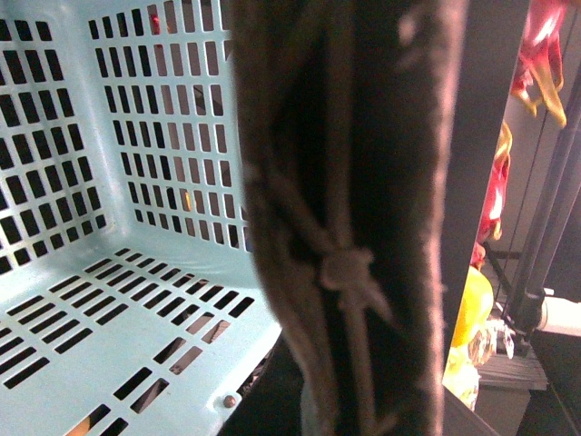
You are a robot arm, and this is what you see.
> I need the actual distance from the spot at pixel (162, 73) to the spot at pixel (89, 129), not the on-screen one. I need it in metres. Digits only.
0.087
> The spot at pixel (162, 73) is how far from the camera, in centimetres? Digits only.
26.5
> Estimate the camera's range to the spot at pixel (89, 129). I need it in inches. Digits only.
11.8
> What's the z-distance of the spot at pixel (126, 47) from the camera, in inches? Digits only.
10.6
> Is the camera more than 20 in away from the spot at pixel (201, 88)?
Nope
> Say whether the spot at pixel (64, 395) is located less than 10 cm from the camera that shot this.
Nope
